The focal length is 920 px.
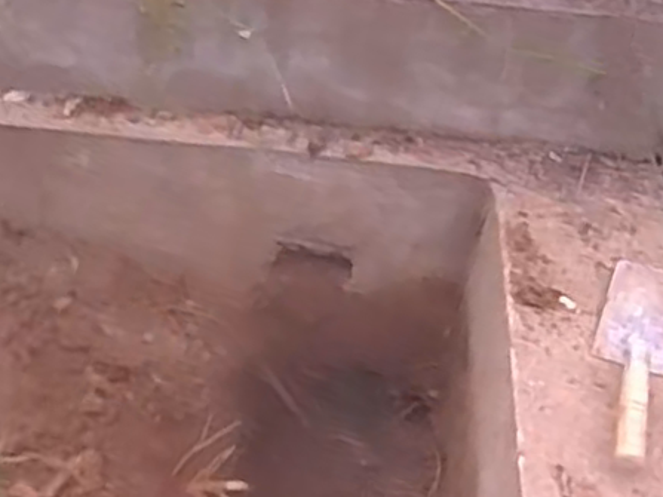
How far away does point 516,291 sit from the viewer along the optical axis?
1111 millimetres

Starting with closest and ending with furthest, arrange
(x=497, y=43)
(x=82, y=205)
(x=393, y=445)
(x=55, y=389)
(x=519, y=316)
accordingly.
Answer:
(x=519, y=316)
(x=497, y=43)
(x=55, y=389)
(x=82, y=205)
(x=393, y=445)

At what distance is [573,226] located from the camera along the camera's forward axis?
4.051ft

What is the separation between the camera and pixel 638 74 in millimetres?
1296

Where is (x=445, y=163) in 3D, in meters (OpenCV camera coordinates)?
(0.162, -0.120, 1.295)

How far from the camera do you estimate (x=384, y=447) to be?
170.4cm

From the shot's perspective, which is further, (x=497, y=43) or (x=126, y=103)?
(x=126, y=103)

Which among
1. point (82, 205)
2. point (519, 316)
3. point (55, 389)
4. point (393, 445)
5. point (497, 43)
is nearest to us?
point (519, 316)

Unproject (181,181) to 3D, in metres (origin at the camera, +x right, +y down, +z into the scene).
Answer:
(-0.227, -0.102, 1.413)

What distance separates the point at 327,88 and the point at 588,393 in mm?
585

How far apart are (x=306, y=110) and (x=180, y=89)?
18.5 cm

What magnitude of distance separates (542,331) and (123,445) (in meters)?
0.608

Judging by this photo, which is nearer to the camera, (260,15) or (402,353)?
(260,15)

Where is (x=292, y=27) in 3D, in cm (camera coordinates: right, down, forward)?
(-5.3, -30.7, 127.9)

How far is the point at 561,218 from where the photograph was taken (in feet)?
4.080

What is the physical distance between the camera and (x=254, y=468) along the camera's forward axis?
1.668 meters

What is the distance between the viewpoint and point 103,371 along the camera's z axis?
1.335 metres

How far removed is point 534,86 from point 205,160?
496 mm

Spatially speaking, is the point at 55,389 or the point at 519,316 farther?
the point at 55,389

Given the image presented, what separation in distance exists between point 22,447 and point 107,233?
35.9cm

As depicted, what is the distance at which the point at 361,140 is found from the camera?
133.3 cm

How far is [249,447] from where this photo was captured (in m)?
1.650

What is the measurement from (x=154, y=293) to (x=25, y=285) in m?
0.193
